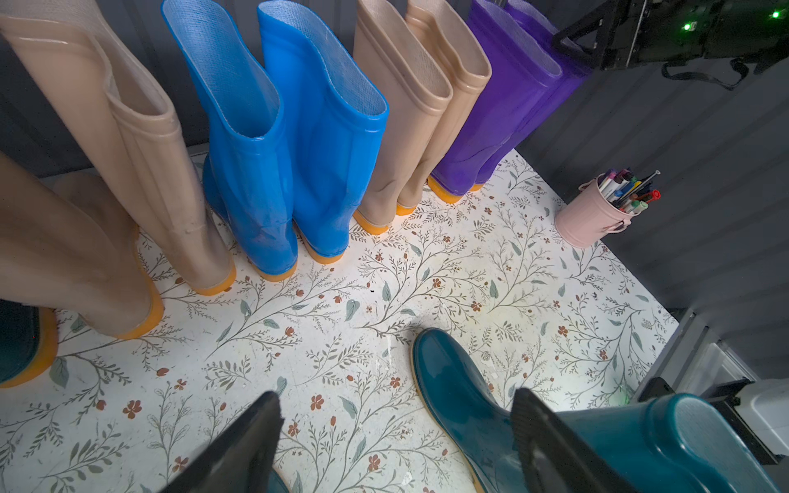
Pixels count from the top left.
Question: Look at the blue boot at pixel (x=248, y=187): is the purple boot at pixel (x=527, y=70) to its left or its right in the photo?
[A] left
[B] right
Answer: [B] right

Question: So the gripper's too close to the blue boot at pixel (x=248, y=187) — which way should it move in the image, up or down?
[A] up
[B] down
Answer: [B] down

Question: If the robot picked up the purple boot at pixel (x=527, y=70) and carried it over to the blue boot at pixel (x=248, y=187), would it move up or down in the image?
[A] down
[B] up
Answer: [A] down

